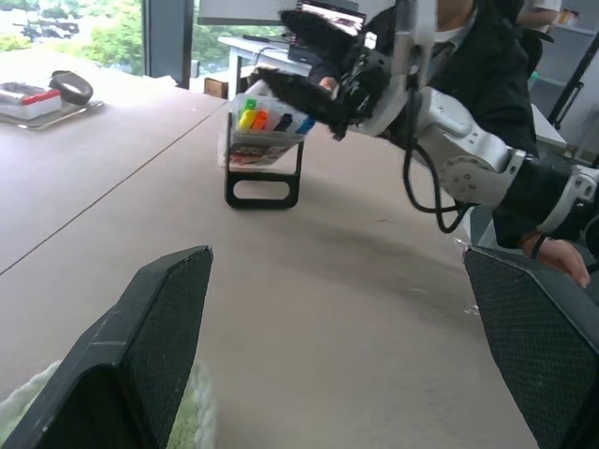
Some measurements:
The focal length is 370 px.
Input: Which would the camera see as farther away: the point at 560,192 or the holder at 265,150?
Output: The holder at 265,150.
